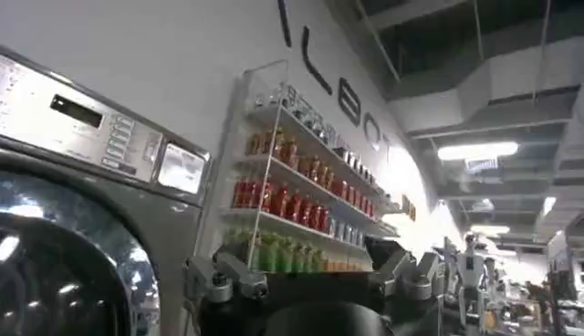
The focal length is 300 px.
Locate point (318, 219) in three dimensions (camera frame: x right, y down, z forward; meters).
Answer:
(0.141, 0.274, 1.749)

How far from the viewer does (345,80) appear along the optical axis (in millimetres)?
2462

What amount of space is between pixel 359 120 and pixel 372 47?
0.78 m

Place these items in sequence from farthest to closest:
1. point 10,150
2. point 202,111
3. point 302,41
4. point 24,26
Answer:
point 302,41
point 202,111
point 24,26
point 10,150

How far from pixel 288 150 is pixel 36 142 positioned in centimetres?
124.6

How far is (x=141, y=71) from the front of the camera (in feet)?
3.96

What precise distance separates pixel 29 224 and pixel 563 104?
3351 millimetres

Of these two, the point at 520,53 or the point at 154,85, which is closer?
the point at 154,85

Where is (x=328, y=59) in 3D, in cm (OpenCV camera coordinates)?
(27.2, -87.6, 230.9)

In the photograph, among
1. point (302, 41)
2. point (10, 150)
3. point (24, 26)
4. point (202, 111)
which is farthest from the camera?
point (302, 41)

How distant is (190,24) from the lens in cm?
139.6

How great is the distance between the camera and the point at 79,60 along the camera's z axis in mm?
1039

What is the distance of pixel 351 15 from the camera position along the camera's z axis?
2.58 m

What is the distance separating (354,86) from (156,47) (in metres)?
1.73

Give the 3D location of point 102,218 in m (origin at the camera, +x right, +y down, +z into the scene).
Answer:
(-0.300, 0.072, 0.462)

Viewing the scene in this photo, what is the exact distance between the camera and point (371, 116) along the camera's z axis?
2756 millimetres

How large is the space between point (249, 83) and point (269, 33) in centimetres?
43.8

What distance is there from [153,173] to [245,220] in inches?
35.73

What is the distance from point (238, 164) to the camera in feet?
4.93

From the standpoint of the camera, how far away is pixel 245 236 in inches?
55.63

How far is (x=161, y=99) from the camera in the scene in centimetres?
126.4

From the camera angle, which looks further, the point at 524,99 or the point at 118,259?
the point at 524,99

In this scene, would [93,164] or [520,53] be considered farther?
[520,53]
